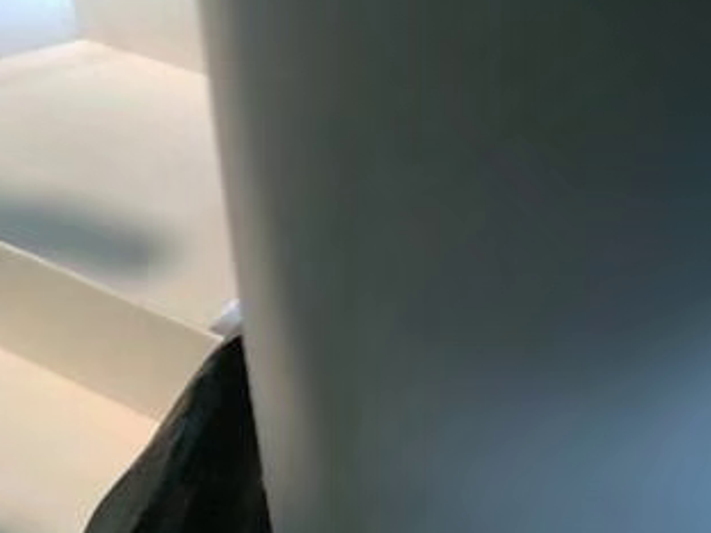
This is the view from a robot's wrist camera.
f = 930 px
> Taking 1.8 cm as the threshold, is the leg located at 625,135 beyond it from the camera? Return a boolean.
true
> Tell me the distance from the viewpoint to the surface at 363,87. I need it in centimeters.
Approximately 5.0 cm.
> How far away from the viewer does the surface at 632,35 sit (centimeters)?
Its depth is about 4.3 cm.
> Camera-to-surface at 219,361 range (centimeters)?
Close to 7.6 cm.
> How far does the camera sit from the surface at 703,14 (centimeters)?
Roughly 4.2 cm from the viewpoint.
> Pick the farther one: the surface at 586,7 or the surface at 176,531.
The surface at 176,531, I'd say.
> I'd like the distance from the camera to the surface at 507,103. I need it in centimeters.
I'd estimate 4.6 cm.
